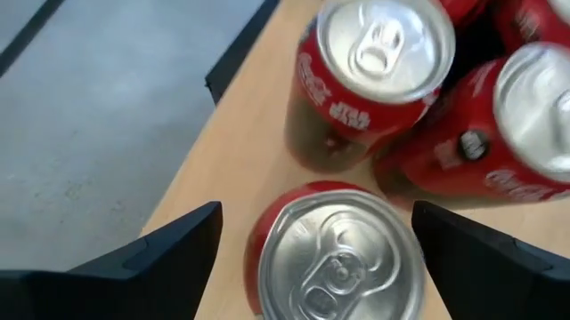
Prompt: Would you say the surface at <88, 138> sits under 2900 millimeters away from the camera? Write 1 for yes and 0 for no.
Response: 1

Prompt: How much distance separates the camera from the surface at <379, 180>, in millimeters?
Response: 210 millimeters

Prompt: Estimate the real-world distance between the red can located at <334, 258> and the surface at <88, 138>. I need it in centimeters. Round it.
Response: 141 centimeters

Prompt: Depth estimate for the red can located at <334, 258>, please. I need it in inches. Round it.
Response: 3 inches

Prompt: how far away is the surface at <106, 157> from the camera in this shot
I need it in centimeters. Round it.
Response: 118 centimeters

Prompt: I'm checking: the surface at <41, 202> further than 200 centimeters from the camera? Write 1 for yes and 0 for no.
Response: 0

